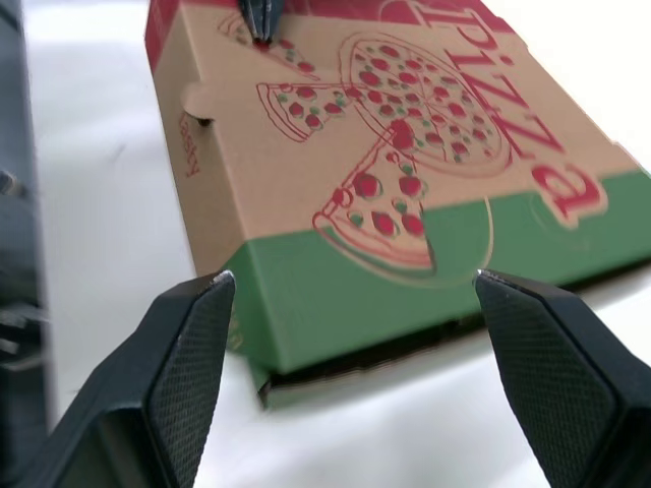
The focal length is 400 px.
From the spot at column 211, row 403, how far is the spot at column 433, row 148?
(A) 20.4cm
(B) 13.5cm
(B)
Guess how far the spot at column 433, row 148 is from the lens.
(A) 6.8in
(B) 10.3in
(A)
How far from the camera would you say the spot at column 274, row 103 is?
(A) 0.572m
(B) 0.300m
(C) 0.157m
(C)
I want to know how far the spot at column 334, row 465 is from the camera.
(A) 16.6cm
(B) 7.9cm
(A)
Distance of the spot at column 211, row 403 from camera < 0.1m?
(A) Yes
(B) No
(A)
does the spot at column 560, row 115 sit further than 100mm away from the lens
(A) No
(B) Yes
(B)
